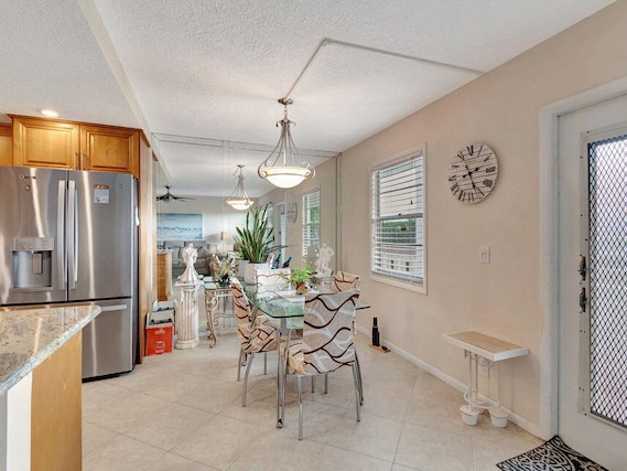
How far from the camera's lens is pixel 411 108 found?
320 centimetres

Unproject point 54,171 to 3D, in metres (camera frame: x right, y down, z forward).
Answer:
(-2.21, -0.55, 2.93)

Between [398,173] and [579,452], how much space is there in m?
2.71

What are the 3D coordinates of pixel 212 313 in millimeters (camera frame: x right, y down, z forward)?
(-1181, 917, 3927)

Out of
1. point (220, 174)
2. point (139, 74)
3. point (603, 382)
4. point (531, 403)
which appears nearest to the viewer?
point (603, 382)

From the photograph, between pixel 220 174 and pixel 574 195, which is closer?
pixel 574 195

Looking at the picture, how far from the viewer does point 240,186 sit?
4472 millimetres

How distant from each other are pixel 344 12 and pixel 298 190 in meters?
2.94

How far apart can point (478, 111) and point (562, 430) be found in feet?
7.45

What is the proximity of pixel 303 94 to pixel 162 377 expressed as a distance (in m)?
2.85

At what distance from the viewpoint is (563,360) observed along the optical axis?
1.98 m

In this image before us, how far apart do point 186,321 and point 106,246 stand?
1.26m

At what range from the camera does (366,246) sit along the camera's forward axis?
421cm

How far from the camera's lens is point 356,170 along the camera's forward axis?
4.46 meters

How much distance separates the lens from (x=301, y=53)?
226cm

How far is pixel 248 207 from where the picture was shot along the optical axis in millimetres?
4290

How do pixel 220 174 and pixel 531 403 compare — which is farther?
pixel 220 174

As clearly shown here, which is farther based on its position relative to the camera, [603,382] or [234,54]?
[234,54]

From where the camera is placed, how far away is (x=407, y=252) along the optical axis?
136 inches

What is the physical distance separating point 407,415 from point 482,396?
625 millimetres

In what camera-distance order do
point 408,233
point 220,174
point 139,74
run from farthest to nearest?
point 220,174
point 408,233
point 139,74

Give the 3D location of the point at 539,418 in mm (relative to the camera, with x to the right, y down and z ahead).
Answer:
(1456, 1176, 2055)

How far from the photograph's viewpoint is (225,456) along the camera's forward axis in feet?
6.46
